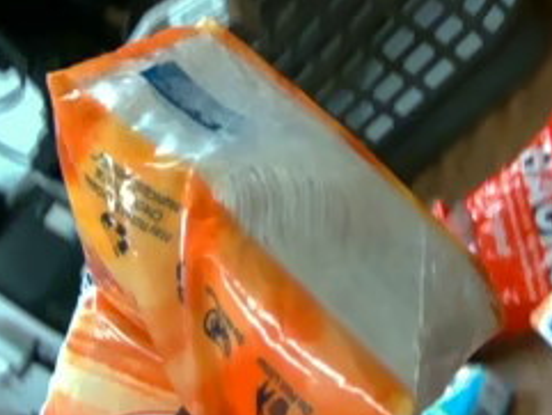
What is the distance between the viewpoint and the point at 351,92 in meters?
0.615

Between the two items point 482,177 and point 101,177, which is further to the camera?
point 482,177

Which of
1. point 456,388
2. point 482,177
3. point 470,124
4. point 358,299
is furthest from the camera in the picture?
point 470,124

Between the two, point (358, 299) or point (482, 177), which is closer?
point (358, 299)

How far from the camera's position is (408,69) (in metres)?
0.597

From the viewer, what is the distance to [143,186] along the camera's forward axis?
0.255 ft

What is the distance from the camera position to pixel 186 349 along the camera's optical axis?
77 mm

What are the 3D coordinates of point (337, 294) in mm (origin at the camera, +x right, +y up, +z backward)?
(6, -8, -70)

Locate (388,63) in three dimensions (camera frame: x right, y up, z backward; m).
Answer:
(0.092, 0.118, -0.594)

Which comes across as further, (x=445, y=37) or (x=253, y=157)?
(x=445, y=37)

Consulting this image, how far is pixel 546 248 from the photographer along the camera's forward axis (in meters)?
0.393

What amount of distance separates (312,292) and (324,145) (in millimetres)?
20

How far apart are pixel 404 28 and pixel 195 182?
52.8 cm

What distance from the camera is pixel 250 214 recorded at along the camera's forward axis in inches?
2.86

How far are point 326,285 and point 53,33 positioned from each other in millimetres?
401

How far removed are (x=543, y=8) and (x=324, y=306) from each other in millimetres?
627

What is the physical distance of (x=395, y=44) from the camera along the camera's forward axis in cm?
58.2

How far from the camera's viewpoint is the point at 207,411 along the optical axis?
0.079 metres

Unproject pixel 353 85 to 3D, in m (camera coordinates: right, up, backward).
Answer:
(0.065, 0.101, -0.609)

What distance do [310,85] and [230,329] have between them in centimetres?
54.7

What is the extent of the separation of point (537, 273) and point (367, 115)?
0.271 meters

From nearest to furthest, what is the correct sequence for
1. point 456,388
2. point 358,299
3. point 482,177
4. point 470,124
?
point 358,299 → point 456,388 → point 482,177 → point 470,124

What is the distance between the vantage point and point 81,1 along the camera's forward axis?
436 millimetres
